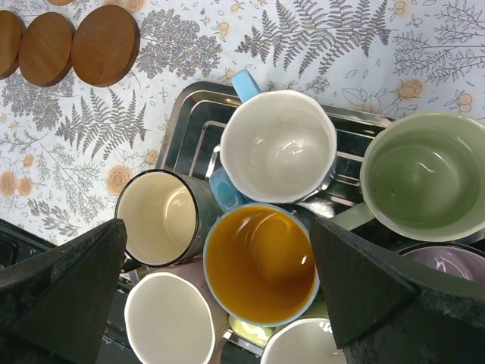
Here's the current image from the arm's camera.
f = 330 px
Prompt: Say how far the tool tip is from the pale green mug seen at <436, 177>.
Response: 23.6 centimetres from the fingertips.

